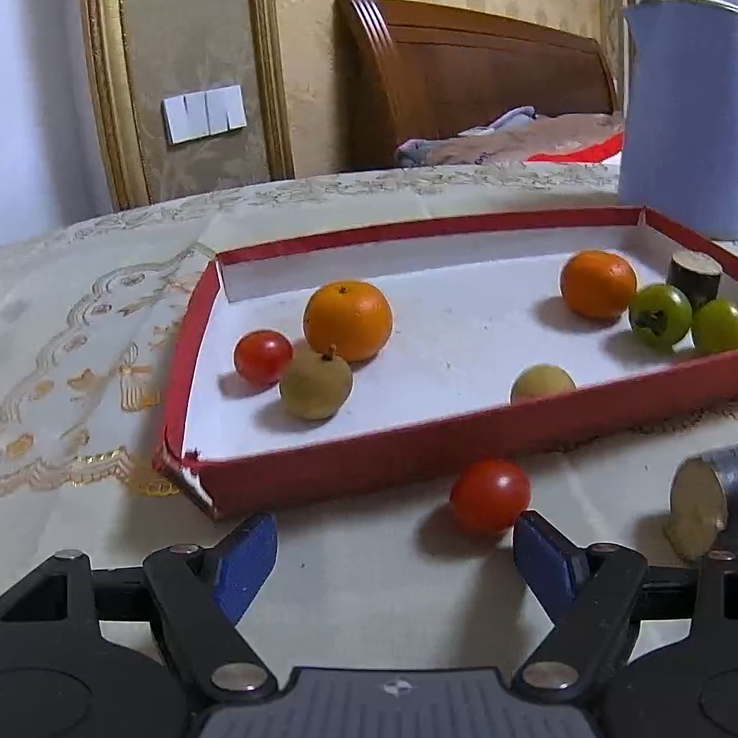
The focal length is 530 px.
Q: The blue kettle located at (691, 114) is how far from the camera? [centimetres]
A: approx. 36.9 centimetres
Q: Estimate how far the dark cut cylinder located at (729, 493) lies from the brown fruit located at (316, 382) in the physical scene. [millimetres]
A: approx. 157 millimetres
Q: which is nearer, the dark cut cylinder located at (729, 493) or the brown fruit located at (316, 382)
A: the dark cut cylinder
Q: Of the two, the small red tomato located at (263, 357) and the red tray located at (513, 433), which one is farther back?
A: the small red tomato
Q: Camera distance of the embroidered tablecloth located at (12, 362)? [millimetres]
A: approx. 289 millimetres
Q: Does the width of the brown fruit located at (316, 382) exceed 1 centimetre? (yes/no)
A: yes
